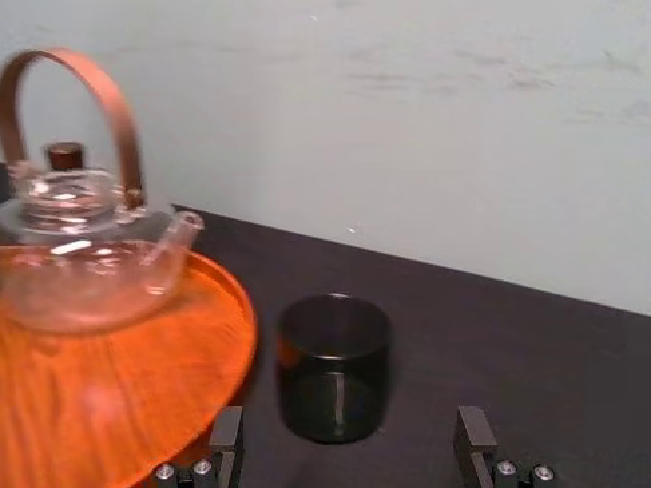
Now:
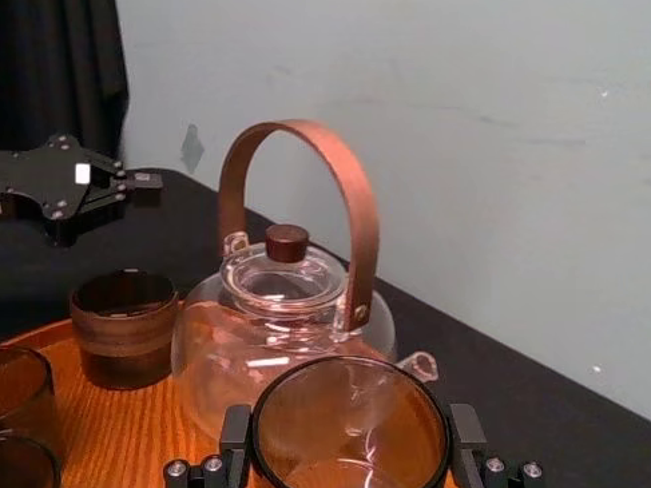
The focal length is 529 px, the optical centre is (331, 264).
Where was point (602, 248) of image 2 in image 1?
[333, 135]
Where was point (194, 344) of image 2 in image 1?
[1, 252]
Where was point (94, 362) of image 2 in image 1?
out of view
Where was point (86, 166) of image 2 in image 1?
out of view
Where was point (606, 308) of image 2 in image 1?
[346, 181]
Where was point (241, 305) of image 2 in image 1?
[35, 213]
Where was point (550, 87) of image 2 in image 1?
[270, 14]
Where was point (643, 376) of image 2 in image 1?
[380, 226]
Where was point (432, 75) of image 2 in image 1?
[180, 16]
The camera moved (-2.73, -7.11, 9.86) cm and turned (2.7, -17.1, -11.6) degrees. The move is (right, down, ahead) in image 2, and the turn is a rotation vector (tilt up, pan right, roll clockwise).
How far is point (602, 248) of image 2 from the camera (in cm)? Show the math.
In image 1: (333, 135)
Lens distortion: small
Corrected for the turn = (333, 135) rotated by (-2.7, 17.1, 11.6) degrees = (519, 175)
Shift in x = 519 - 602 = -83 px
Pixels from centre = 519 - 331 = 188 px
Depth = (focal length * move right - pixels from centre * move ahead) / shift = (529 * (-2.73) - 188 * 9.86) / (-83) = (-1444.17 - 1853.68) / (-83) = -3297.85 / (-83) = 39.7 cm
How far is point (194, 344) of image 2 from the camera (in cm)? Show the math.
In image 1: (1, 252)
Lens distortion: small
Corrected for the turn = (1, 252) rotated by (-2.7, 17.1, 11.6) degrees = (196, 234)
Shift in y = 234 - 344 = -110 px
Pixels from centre = 234 - 264 = -30 px
Depth = (focal length * move down - pixels from centre * move ahead) / shift = (529 * (-7.11) - (-30) * 9.86) / (-110) = (-3761.19 - (-295.8)) / (-110) = -3465.39 / (-110) = 31.5 cm
